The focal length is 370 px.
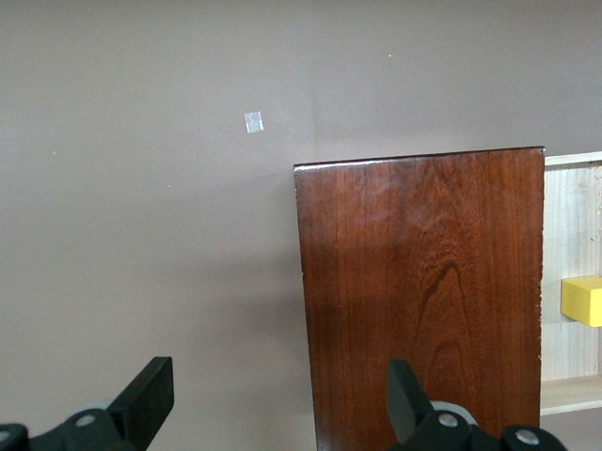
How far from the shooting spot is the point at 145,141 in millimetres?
559

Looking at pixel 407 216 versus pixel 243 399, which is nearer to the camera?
pixel 407 216

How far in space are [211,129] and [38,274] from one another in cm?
36.9

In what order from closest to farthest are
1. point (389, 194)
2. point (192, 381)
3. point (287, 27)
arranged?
point (389, 194), point (287, 27), point (192, 381)

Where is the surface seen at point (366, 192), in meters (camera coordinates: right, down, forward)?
(0.063, -0.038, 0.369)

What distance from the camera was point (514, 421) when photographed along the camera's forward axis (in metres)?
0.410

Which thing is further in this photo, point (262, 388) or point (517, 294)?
point (262, 388)

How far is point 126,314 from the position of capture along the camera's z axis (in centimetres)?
59.8

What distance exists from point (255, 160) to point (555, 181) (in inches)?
16.35

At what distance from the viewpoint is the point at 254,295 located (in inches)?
23.52

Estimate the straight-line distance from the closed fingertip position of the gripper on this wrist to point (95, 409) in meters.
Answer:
0.074

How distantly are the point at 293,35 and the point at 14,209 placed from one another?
1.677 feet

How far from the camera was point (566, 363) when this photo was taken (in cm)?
50.7

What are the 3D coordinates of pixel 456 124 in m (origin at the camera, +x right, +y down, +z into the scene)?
(0.237, -0.164, 0.564)

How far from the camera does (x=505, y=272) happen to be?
0.384 meters

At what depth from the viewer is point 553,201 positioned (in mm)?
472

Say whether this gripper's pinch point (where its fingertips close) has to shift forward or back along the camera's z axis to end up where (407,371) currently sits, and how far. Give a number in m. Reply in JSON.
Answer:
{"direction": "back", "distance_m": 0.032}

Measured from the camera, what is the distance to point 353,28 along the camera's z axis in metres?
0.541

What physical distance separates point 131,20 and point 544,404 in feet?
2.567

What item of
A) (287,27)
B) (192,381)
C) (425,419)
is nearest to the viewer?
(425,419)

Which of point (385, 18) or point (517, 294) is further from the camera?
point (385, 18)

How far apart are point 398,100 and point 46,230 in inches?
23.25

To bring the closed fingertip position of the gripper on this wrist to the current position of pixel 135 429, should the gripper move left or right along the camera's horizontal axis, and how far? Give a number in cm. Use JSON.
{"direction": "left", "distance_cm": 4.5}

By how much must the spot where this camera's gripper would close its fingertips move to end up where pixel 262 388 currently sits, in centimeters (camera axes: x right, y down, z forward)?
(-6.0, 21.0, 45.8)

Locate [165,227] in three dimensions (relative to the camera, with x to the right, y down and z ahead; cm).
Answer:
(-22.1, -0.3, 57.9)

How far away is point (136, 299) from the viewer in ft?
1.953

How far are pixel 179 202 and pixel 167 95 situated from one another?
16.3cm
